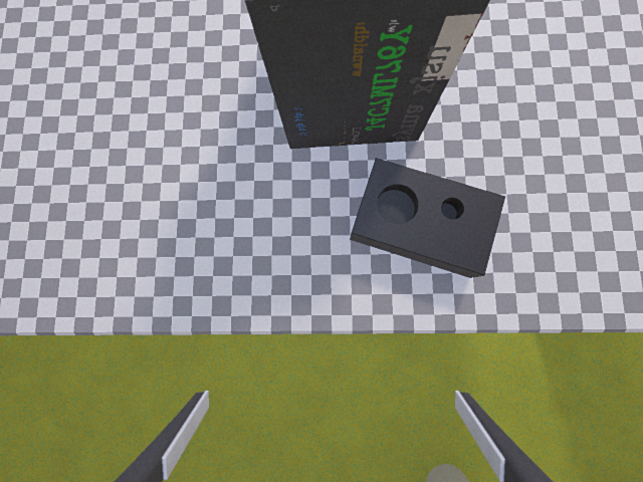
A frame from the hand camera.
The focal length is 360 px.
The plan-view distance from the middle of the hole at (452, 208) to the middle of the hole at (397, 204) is 3.1 cm.
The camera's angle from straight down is 10 deg.
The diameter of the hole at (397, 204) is 2.4 cm.
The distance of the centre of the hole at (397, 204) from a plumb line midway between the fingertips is 9.9 cm.
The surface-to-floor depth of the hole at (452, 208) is 1.3 cm.
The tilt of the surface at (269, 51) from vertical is 0 deg.
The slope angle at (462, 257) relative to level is 0 deg.
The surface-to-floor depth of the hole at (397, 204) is 1.1 cm.
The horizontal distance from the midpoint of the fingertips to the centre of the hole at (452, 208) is 11.2 cm.
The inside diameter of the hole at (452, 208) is 1.3 cm.
